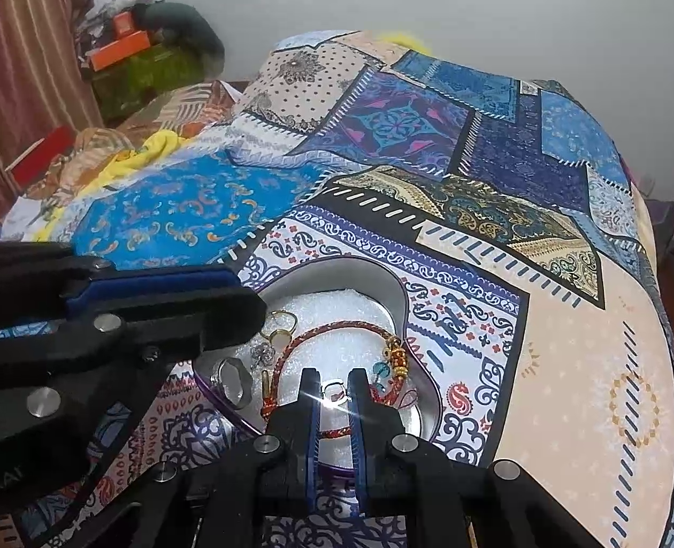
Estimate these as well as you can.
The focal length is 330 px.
closest between the spot at pixel (x=401, y=527) and the spot at pixel (x=311, y=18)	The spot at pixel (x=401, y=527).
the spot at pixel (x=311, y=18) distance from the spot at pixel (x=329, y=440)	153 centimetres.
farther from viewpoint the spot at pixel (x=318, y=287) vs the spot at pixel (x=98, y=263)	The spot at pixel (x=318, y=287).
